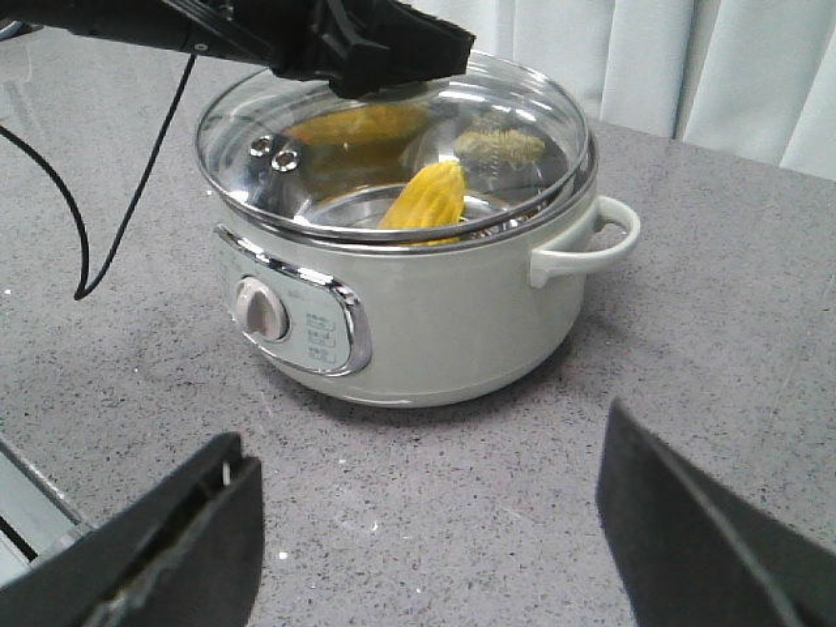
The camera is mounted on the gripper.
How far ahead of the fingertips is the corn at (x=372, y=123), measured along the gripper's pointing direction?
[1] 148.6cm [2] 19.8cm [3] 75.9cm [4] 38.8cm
4
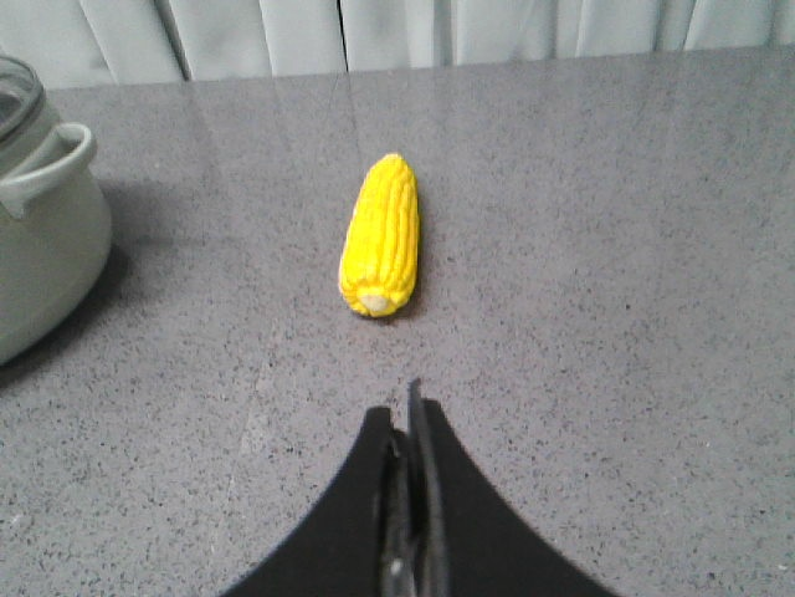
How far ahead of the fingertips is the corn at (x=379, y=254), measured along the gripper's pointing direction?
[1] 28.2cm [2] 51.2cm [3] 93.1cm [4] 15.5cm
1
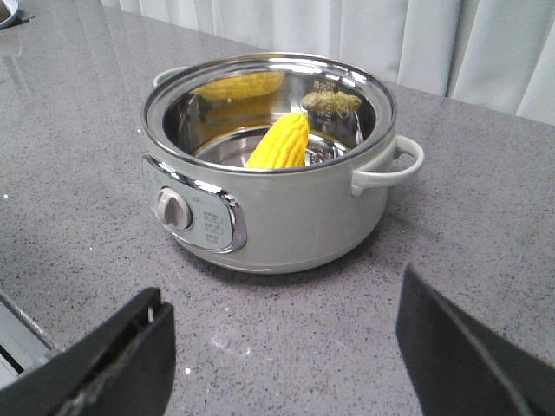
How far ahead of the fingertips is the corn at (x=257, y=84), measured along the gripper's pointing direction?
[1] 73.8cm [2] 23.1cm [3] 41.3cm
3
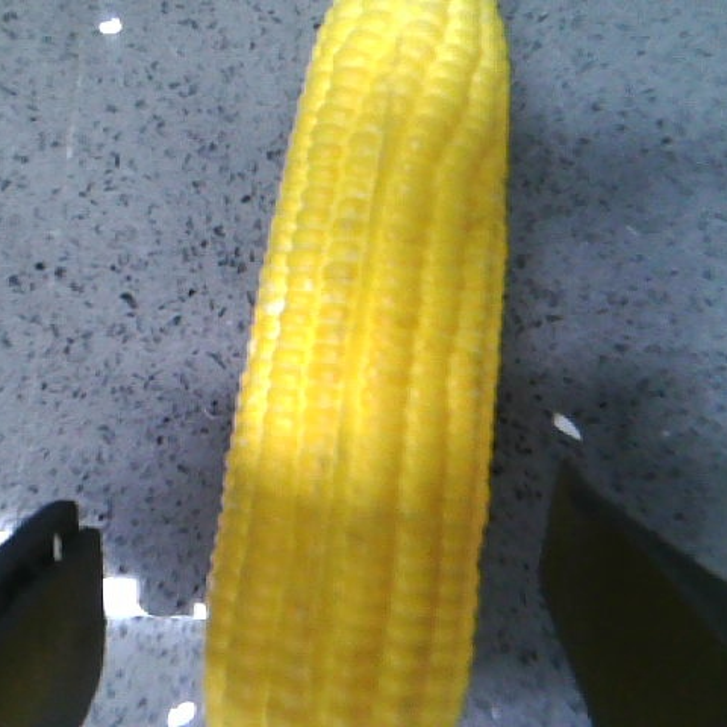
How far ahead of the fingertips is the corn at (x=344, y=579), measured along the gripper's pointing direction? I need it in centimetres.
0.8cm
